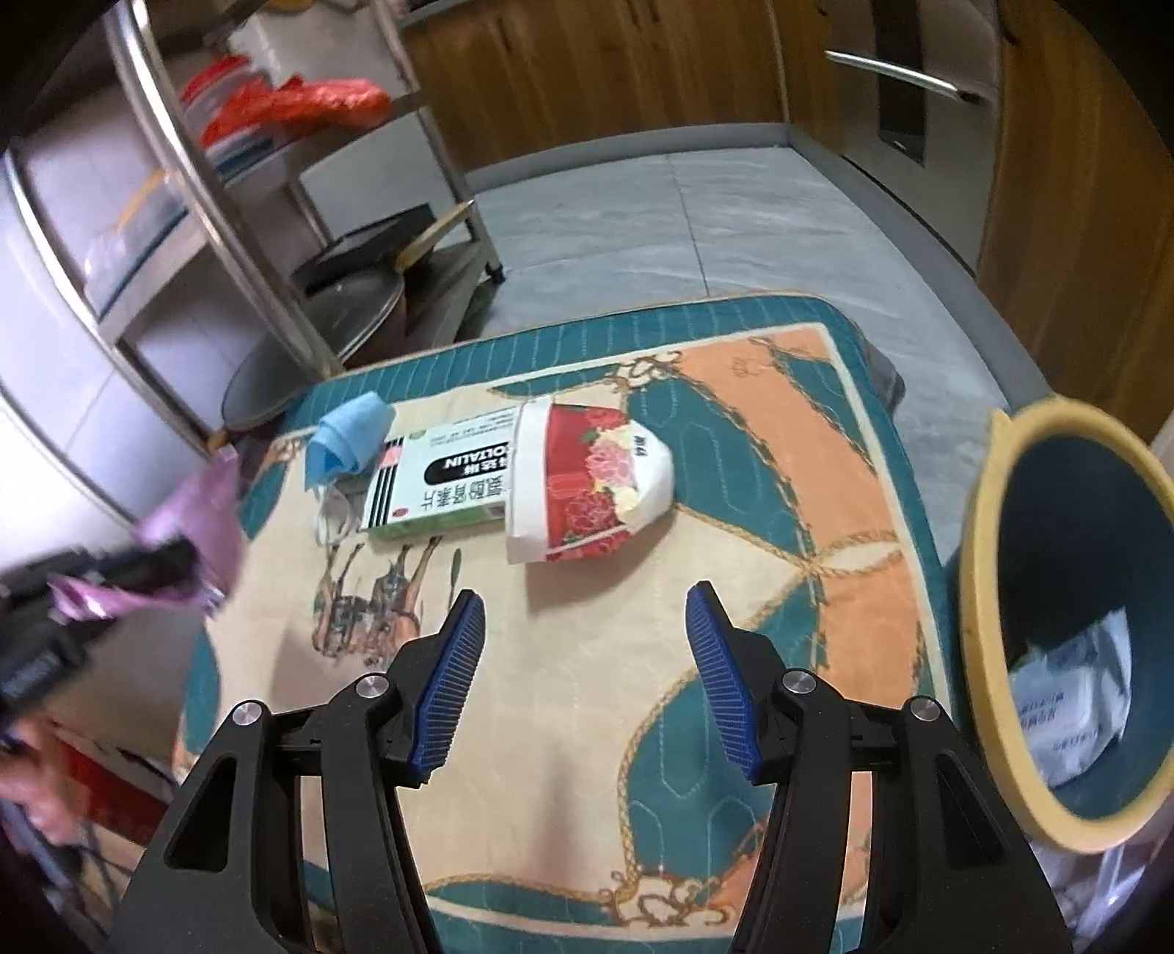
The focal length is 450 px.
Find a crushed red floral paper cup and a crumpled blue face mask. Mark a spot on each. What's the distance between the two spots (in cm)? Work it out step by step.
Crushed red floral paper cup: pixel (588, 485), depth: about 21.0 cm
Crumpled blue face mask: pixel (345, 441), depth: about 25.0 cm
Gap in the image plane: about 15.2 cm
Depth gap = 25.0 - 21.0 = 4.0 cm
Straight-line distance = sqrt(gap in the image plane^2 + depth gap^2) = sqrt(15.2^2 + 4.0^2) = 15.7 cm
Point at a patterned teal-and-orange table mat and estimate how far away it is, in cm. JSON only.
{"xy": [844, 470], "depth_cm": 21.0}
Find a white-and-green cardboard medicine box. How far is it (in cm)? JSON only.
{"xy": [441, 485], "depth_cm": 25.4}
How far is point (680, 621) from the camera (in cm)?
19.5
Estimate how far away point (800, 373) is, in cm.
25.2
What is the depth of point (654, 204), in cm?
96.7
